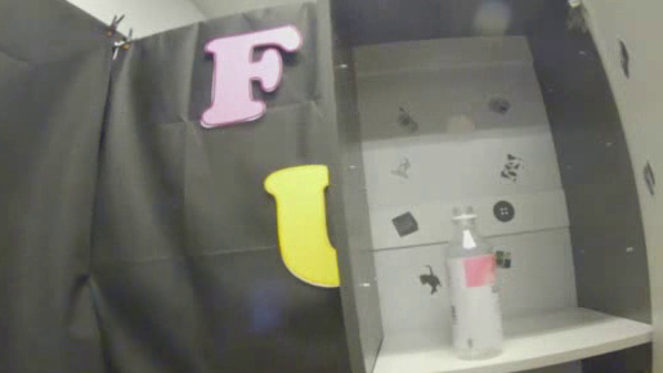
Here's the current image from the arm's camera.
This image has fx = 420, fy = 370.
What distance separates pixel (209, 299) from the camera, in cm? 100.5 cm
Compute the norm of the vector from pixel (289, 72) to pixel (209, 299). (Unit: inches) 30.1 in
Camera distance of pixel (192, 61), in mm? 1242 mm
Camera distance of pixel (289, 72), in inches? 47.5 in
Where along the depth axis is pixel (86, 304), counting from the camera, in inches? 37.4 in
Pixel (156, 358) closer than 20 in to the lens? No
